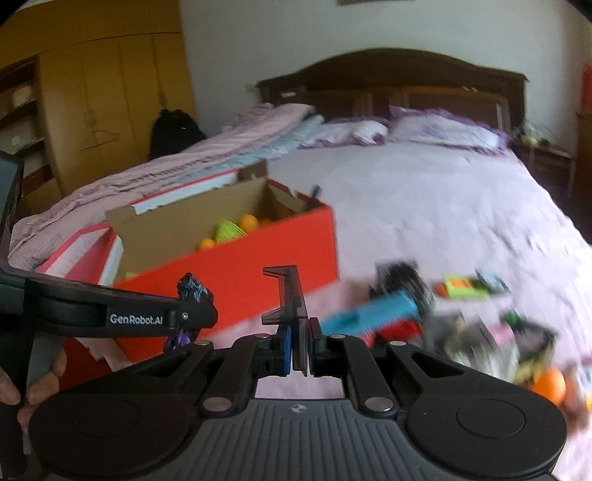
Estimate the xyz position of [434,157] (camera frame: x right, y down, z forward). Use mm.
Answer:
(603, -458, 1074)

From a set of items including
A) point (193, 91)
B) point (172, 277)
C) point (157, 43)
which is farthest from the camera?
point (193, 91)

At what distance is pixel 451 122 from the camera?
1.363 metres

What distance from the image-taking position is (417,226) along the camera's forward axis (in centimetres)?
54.7

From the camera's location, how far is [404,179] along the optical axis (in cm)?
82.2

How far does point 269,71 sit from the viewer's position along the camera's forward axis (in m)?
1.960

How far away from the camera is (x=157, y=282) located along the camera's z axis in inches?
11.44

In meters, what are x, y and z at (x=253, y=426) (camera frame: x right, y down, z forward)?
(-0.009, 0.034, 0.048)

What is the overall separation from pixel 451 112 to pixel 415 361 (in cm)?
191.9

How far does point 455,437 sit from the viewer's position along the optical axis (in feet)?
0.138

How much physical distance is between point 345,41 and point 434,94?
2.551 ft

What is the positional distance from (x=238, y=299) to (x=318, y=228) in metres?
0.141

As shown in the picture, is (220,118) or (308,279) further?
(220,118)

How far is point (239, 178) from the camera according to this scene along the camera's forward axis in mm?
744

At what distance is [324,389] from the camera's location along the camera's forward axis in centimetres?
26.7

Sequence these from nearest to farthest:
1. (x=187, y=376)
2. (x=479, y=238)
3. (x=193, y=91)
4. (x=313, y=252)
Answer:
(x=187, y=376) → (x=313, y=252) → (x=479, y=238) → (x=193, y=91)

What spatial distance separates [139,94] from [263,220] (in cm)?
241.2

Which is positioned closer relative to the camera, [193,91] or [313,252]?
[313,252]

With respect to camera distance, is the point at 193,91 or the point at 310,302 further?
the point at 193,91

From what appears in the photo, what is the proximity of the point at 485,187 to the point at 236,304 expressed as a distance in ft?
2.718

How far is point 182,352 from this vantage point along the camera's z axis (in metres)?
0.082

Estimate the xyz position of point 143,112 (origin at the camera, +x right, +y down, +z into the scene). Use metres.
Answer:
(-1.446, -1.358, 1.987)

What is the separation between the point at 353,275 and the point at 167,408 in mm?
396
